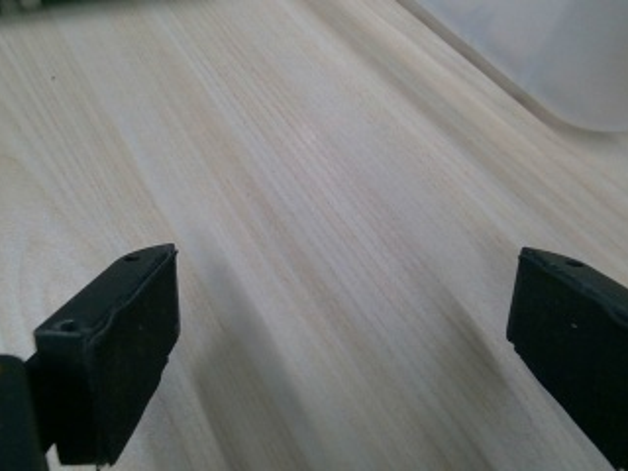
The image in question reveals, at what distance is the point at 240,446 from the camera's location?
101 mm

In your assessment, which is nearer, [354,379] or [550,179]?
[354,379]

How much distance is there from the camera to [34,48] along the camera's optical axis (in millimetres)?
156

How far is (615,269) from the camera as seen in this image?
0.121 meters

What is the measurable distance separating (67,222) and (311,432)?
3.62 inches

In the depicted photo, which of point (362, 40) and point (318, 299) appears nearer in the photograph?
point (318, 299)

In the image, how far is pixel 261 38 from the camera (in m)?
0.159

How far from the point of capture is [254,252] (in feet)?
0.400

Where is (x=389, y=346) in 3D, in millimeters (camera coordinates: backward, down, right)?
(-111, 29, 20)

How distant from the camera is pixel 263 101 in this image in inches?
5.74

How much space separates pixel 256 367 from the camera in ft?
0.356

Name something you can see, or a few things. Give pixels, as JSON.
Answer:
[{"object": "clear plastic container", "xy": [595, 67]}]

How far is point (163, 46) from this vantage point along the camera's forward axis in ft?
0.514

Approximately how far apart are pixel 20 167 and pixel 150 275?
0.300 feet

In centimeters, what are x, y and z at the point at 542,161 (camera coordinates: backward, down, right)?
(-13.6, -2.3, 7.2)

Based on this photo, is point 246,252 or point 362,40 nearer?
point 246,252

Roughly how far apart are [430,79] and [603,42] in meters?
0.052

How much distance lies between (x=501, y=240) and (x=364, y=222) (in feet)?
0.131
